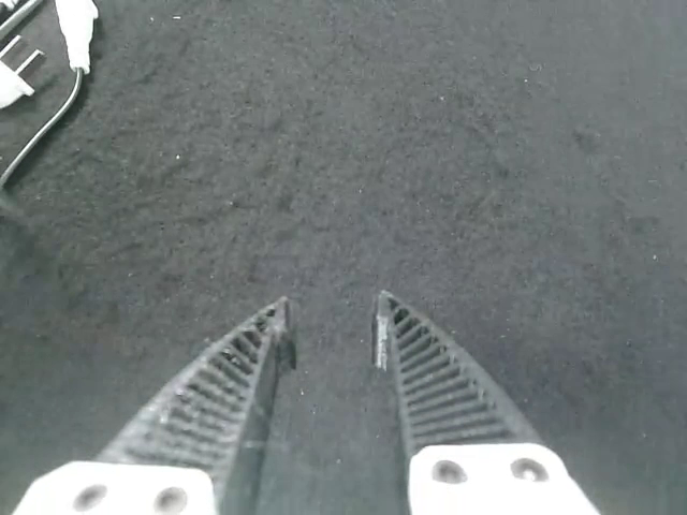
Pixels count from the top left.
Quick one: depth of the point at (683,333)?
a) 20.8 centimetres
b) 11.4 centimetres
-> a
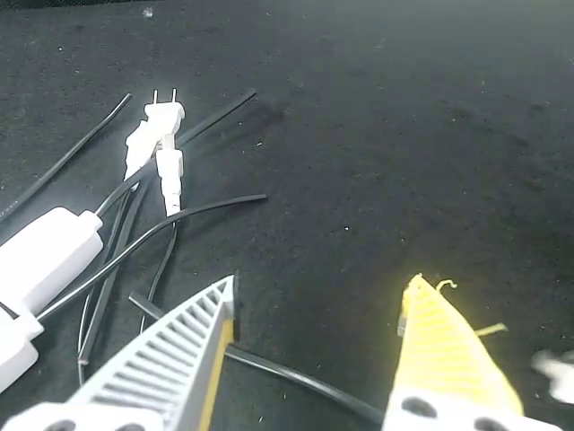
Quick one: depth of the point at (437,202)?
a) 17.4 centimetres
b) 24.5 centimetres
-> b
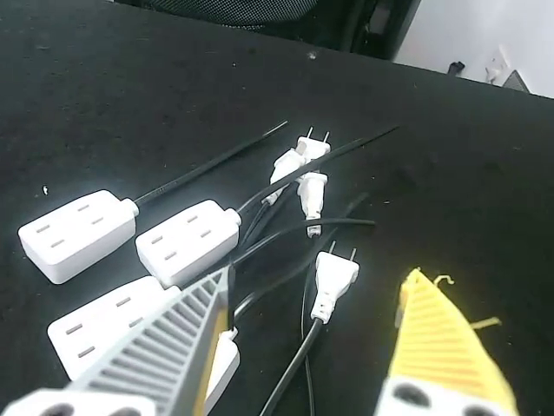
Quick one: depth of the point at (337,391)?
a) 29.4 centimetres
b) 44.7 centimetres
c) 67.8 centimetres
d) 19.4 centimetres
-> d
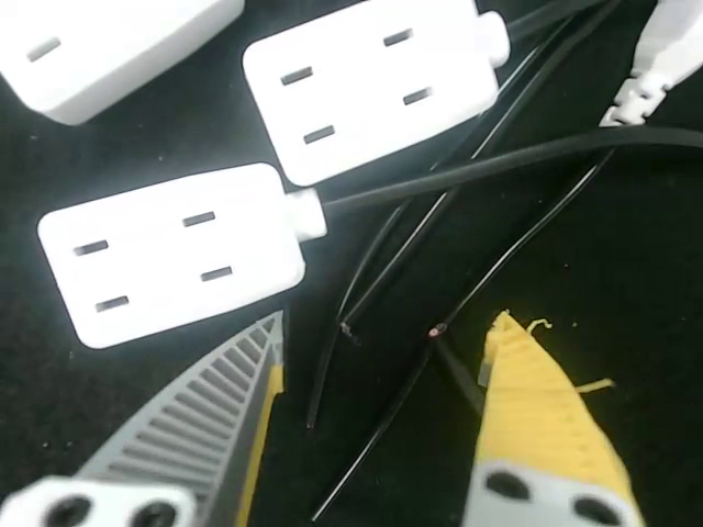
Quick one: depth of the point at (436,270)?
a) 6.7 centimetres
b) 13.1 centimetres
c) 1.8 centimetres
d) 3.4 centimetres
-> b
